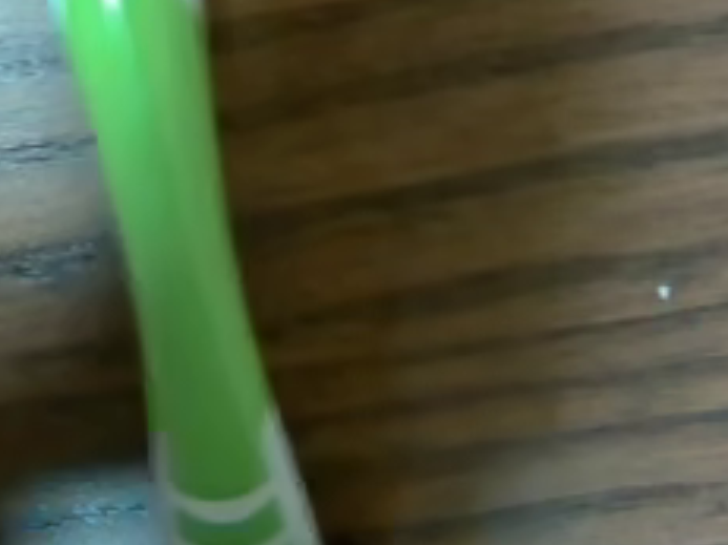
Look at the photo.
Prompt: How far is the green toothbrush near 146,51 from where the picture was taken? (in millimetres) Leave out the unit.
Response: 71

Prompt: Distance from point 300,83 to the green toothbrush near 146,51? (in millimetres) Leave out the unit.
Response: 15

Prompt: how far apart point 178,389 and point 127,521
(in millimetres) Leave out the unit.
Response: 21

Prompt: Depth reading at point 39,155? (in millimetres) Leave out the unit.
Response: 81

